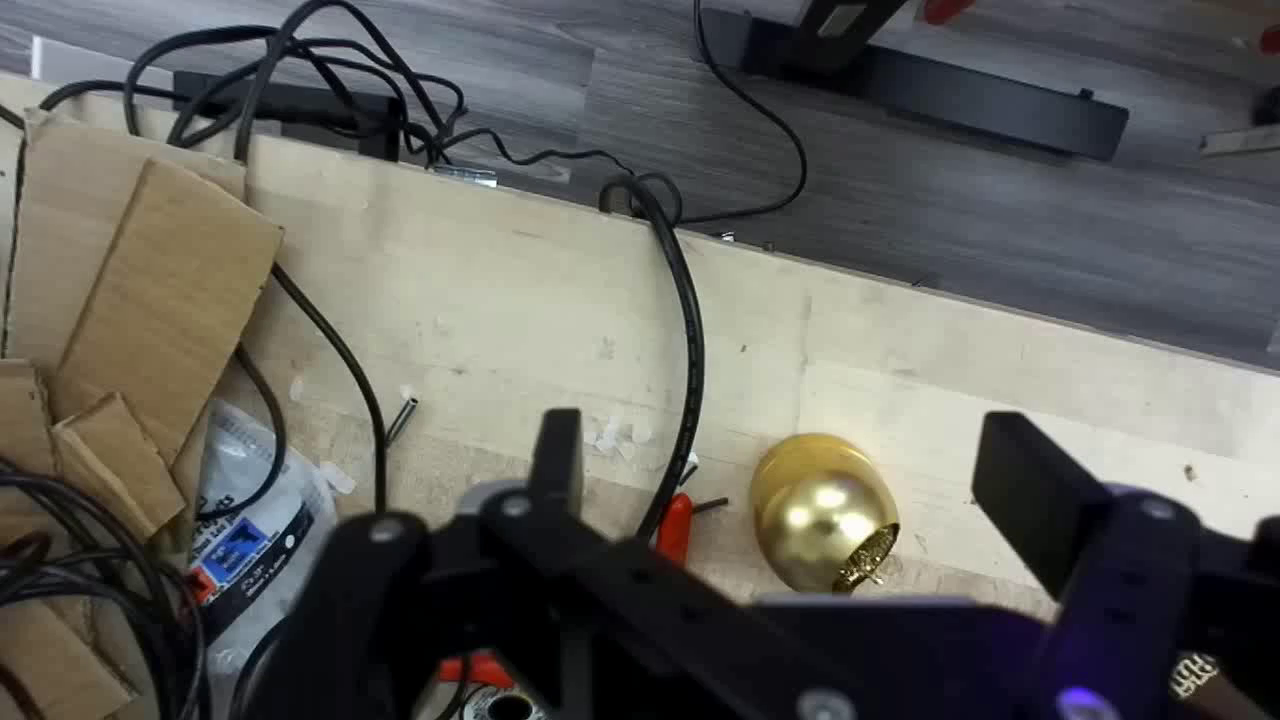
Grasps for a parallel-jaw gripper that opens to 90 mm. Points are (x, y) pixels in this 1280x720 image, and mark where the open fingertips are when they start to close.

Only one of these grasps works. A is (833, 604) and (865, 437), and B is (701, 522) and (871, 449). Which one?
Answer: A

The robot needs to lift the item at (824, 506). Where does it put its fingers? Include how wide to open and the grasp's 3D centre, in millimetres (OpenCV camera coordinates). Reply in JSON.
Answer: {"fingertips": [[737, 549], [913, 489]], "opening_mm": 86, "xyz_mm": [84, 75, 344]}

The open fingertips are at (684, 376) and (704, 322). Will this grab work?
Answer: No

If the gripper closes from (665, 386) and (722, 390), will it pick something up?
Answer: Yes

